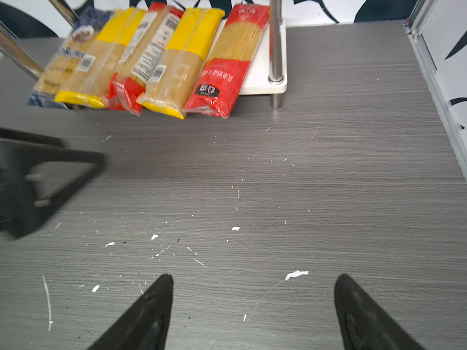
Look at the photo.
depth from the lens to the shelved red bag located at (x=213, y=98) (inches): 13.2
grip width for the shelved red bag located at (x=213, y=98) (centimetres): 7.6
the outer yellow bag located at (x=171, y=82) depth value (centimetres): 36.3
